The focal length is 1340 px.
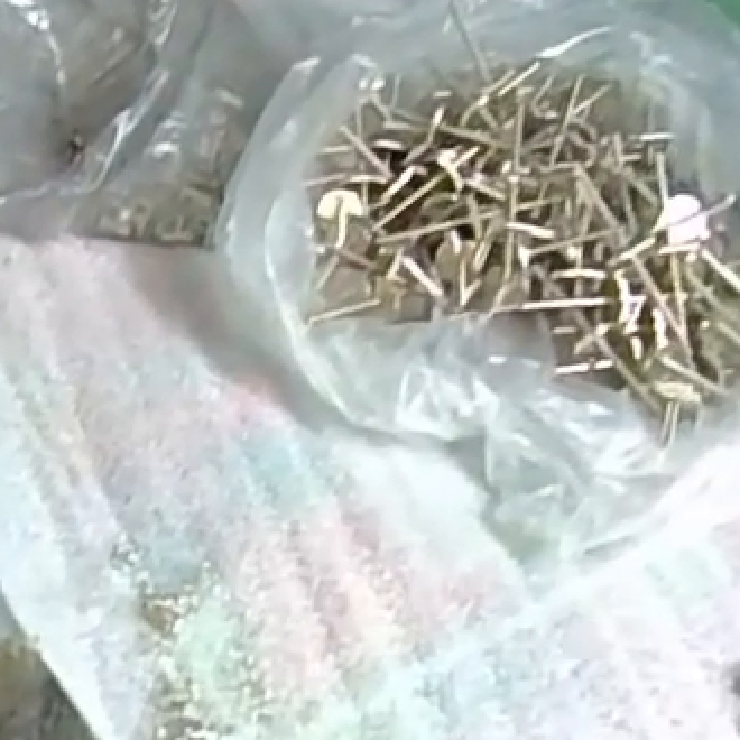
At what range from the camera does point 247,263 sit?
39.4 centimetres

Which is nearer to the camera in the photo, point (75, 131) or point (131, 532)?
point (131, 532)

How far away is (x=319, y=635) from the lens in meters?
0.348

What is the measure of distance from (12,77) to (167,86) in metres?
0.073

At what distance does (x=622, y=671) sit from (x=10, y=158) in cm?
24.7

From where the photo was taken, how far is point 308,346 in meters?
0.391

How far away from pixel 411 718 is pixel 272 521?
2.50 inches

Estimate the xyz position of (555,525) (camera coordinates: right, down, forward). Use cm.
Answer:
(4.9, 4.2, 37.4)

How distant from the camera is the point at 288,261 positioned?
39.5cm

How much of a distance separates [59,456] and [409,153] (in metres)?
0.162

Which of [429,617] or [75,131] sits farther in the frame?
[75,131]

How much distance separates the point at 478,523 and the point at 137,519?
0.095 metres

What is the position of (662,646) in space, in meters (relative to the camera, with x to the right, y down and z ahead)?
(0.076, 0.072, 0.367)

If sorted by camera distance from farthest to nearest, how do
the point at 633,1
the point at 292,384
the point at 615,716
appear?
the point at 633,1 > the point at 292,384 > the point at 615,716

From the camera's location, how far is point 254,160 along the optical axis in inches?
15.83

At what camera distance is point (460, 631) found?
357 millimetres

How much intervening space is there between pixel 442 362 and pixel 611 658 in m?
0.089

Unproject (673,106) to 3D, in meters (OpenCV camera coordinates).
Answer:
(0.102, -0.089, 0.459)

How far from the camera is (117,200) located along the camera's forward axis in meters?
0.421

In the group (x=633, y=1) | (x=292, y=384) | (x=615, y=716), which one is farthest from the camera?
(x=633, y=1)

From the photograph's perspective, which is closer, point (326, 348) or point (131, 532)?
point (131, 532)

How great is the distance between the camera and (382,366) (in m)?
0.387

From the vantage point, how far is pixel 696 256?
0.426m
